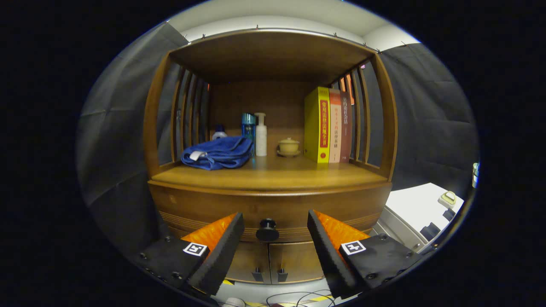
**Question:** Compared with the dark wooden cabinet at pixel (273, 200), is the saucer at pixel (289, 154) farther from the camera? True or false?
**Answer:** True.

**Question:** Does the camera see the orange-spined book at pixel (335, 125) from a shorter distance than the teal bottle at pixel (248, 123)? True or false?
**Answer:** True.

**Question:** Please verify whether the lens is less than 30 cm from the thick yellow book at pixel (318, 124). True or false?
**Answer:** False.

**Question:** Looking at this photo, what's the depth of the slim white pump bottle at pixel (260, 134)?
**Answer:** About 534 mm.

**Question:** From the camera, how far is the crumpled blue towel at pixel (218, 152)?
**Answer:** Its depth is about 342 mm.

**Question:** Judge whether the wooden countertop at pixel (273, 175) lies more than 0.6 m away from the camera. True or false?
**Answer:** False.

